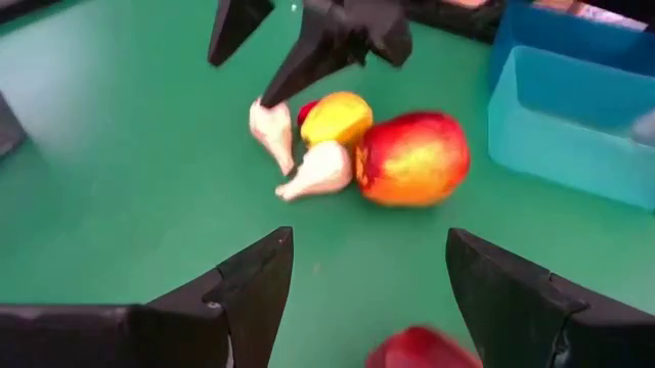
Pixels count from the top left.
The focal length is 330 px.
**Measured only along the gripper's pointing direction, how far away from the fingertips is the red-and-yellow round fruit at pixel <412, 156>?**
5.1 in

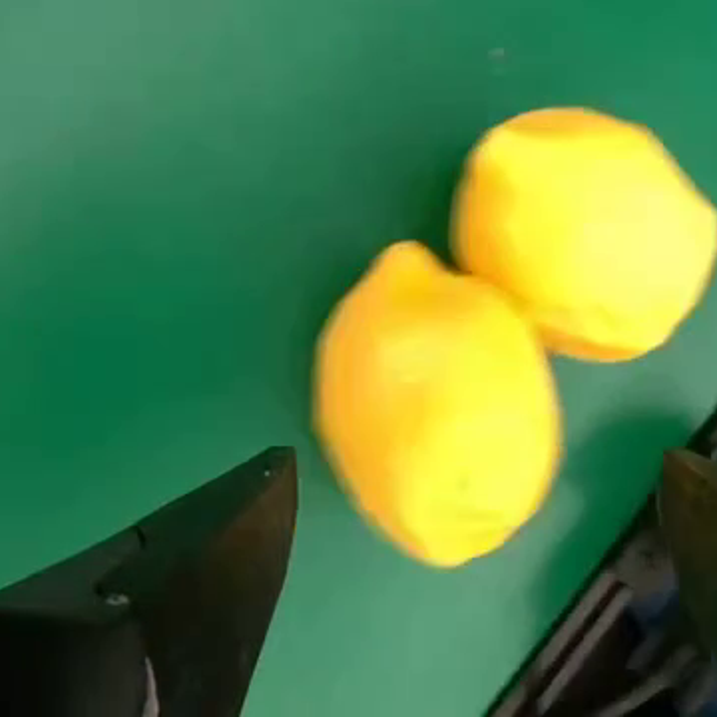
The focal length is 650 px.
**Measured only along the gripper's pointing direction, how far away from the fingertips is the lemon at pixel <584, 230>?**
1.5 in

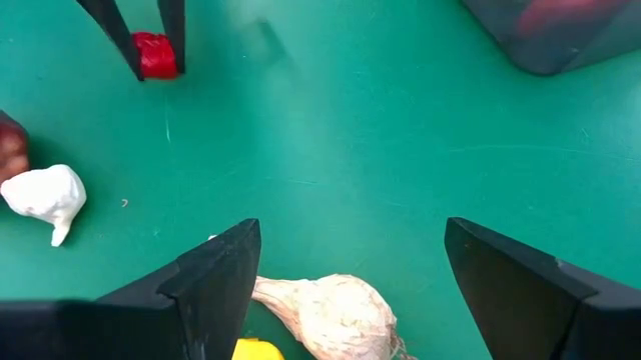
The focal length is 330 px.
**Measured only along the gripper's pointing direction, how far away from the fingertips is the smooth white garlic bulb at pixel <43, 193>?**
2.5 in

